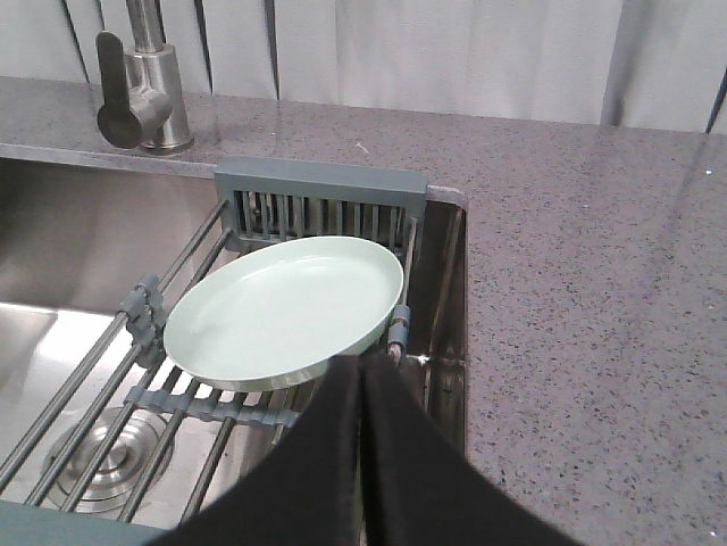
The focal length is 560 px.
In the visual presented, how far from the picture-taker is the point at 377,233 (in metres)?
0.527

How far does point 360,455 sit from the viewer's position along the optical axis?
0.333 ft

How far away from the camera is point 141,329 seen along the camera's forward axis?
15.45 inches

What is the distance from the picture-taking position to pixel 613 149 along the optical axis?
57.2 centimetres

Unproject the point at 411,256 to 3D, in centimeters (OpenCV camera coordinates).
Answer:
(3.9, 0.5, 46.0)

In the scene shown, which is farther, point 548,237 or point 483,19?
point 483,19

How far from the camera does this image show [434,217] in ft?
1.670

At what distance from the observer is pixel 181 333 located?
1.392ft

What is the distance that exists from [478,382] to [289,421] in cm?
13.8

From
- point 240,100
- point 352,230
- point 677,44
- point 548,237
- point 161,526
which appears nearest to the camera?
point 161,526

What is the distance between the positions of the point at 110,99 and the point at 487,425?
39.4 centimetres

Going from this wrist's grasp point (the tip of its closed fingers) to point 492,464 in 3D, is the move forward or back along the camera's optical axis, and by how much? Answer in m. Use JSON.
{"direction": "forward", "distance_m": 0.152}

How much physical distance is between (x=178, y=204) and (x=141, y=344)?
19.7 cm

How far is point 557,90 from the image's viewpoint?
614 millimetres

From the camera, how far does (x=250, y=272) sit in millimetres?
493

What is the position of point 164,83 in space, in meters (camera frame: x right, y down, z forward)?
(-0.182, -0.151, 0.516)

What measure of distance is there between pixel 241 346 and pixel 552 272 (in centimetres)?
23.1

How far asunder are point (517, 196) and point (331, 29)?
0.283 metres

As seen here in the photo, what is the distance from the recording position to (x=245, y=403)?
405 mm

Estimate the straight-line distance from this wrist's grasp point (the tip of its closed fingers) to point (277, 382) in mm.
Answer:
245

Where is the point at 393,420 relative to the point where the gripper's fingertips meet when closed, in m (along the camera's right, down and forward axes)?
(0.005, -0.003, -0.031)

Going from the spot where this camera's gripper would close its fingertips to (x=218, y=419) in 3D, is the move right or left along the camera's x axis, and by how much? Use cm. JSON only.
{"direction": "left", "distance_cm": 10.0}

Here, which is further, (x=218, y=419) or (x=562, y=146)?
(x=562, y=146)

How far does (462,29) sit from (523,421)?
43.7 cm

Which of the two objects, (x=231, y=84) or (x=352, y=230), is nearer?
(x=352, y=230)

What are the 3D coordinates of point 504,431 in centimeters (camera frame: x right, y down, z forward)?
(7.2, 9.2, 28.9)

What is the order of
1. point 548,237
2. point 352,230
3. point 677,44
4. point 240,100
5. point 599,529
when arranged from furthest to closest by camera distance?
point 240,100 > point 677,44 > point 352,230 > point 548,237 > point 599,529
